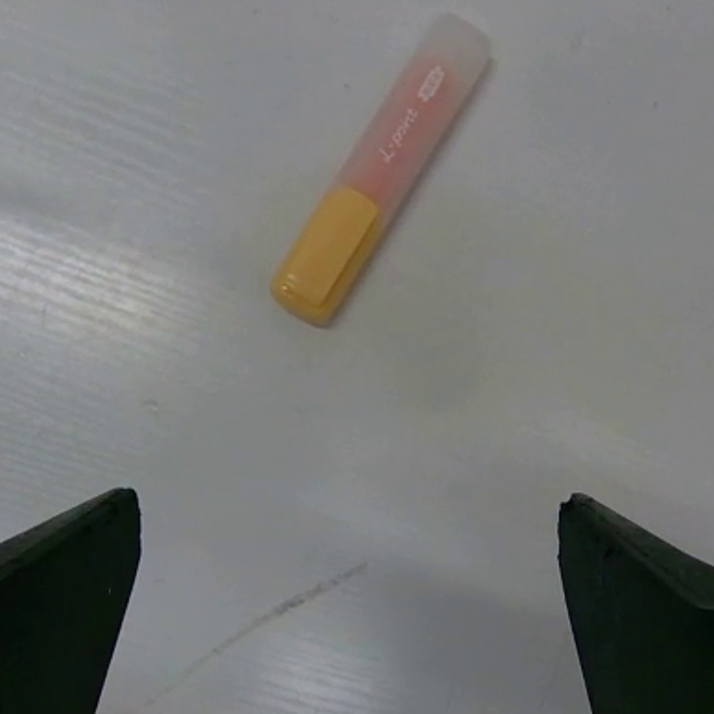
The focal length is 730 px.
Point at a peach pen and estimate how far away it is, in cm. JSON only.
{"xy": [351, 218], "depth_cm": 24.5}
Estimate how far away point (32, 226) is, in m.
0.246
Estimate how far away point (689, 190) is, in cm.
27.2
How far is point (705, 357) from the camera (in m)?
0.274
